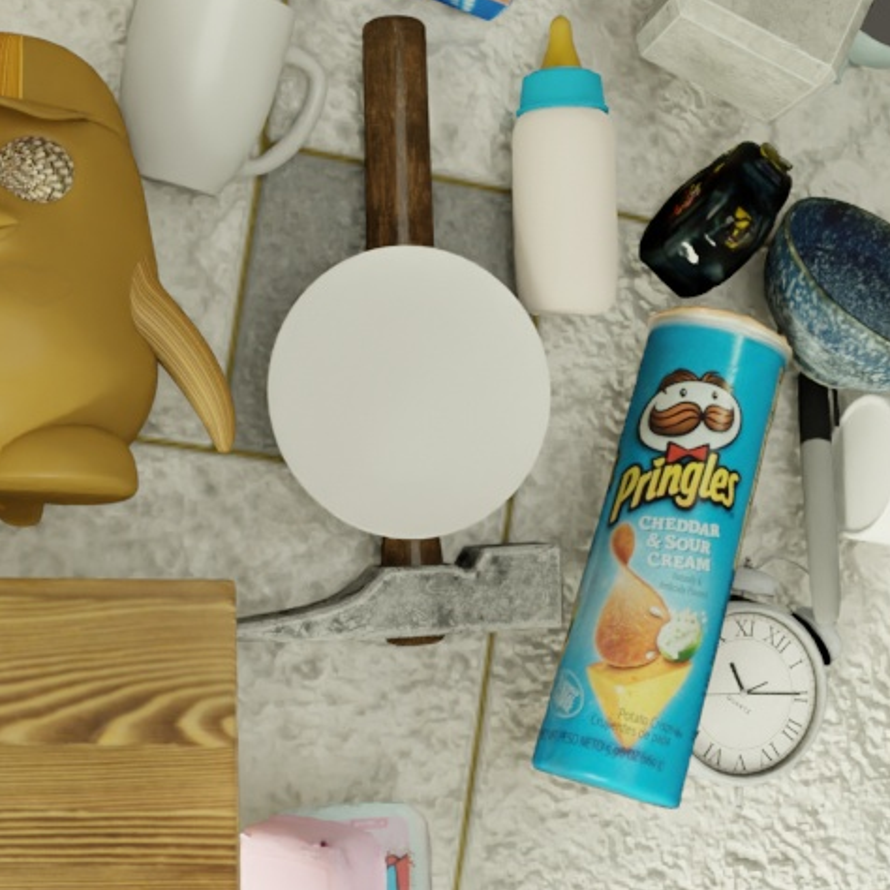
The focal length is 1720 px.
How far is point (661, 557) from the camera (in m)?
0.777
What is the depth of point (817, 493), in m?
0.866
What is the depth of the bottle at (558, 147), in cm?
83.9
